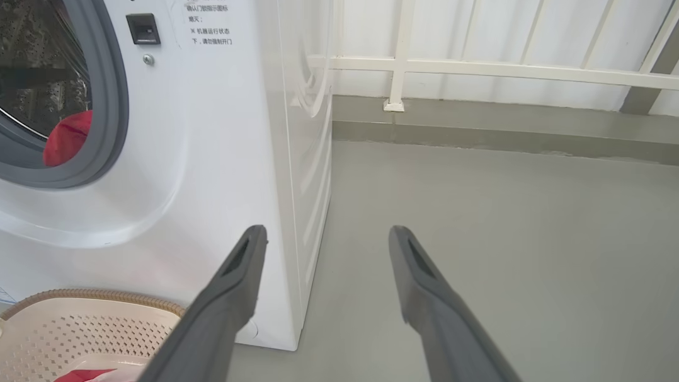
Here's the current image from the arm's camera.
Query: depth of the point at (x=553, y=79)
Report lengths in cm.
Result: It's about 111.7 cm away.
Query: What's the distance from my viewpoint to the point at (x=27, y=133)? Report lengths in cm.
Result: Looks like 39.7 cm.
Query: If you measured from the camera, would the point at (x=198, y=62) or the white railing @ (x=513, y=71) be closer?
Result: The nearer one is the point at (x=198, y=62).
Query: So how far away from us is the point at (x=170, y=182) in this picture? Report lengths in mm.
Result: Maybe 312 mm.
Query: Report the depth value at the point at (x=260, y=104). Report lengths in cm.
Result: 24.4 cm, roughly.
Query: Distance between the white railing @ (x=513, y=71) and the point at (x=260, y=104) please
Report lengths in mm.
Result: Around 1144 mm, point to point.
